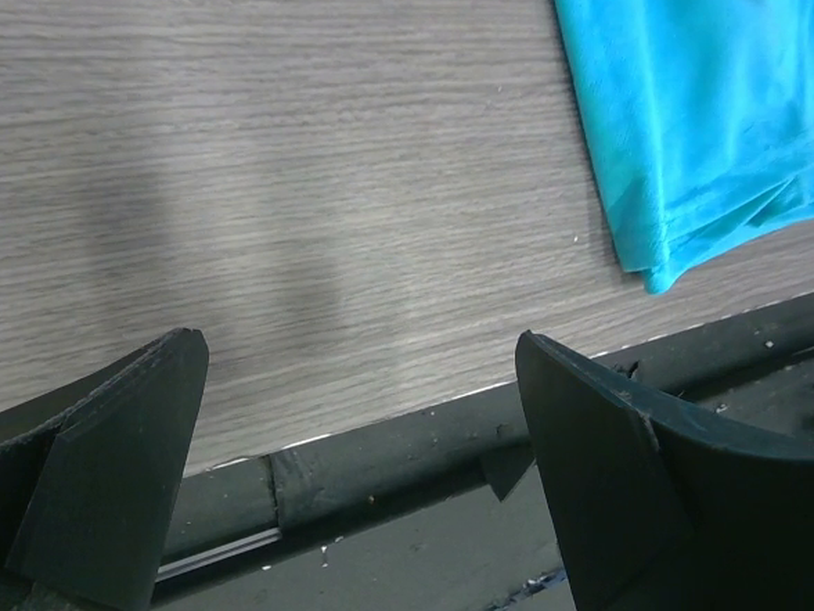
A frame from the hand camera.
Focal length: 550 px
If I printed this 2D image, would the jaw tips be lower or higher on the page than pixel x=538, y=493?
higher

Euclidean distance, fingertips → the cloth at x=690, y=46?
21.6 centimeters

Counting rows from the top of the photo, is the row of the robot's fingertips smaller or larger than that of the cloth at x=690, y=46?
larger

